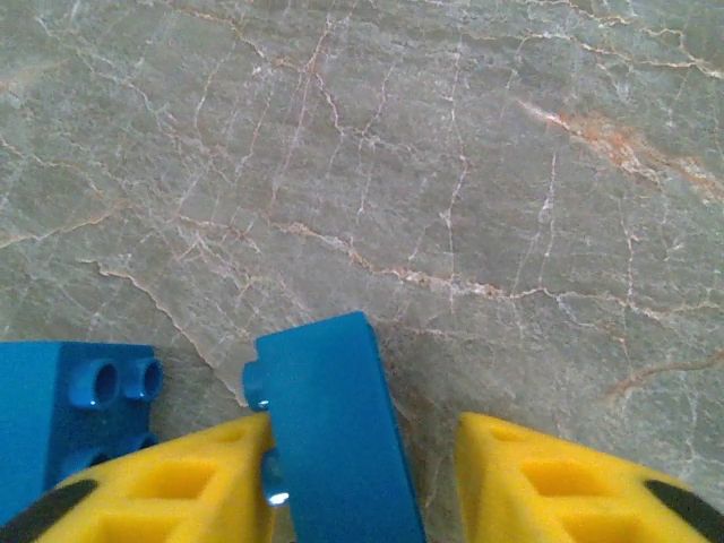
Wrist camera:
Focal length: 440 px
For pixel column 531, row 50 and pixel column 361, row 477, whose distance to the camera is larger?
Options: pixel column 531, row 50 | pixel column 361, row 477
pixel column 531, row 50
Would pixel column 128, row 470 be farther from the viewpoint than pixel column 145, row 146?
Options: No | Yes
No
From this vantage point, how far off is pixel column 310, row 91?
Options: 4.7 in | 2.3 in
4.7 in
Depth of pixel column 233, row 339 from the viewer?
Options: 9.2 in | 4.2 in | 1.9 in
4.2 in
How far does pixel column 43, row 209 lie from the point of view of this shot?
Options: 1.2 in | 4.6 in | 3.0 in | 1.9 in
4.6 in
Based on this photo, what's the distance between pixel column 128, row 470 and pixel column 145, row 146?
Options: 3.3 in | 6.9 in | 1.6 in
3.3 in
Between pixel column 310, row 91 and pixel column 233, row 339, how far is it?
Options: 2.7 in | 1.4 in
2.7 in
